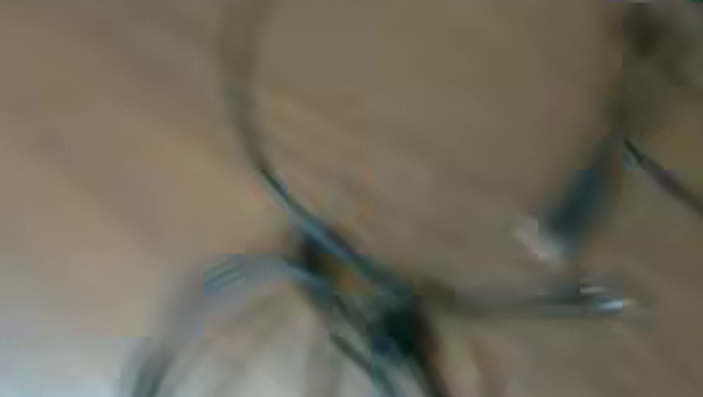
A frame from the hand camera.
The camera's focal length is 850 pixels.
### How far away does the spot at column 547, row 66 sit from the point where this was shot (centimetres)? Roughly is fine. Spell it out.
Twenty-nine centimetres

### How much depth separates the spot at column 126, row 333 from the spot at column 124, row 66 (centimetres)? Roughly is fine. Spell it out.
Eight centimetres

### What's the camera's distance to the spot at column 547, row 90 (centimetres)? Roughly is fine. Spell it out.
Twenty-nine centimetres

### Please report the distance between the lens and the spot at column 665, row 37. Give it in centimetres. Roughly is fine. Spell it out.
Twenty-seven centimetres

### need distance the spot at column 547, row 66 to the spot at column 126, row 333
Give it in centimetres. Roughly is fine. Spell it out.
Nineteen centimetres

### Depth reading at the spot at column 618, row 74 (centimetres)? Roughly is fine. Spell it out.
Twenty-eight centimetres

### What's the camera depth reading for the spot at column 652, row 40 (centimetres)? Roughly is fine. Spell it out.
Twenty-eight centimetres

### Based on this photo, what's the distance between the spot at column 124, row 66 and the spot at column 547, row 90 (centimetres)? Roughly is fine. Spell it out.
Twenty-two centimetres

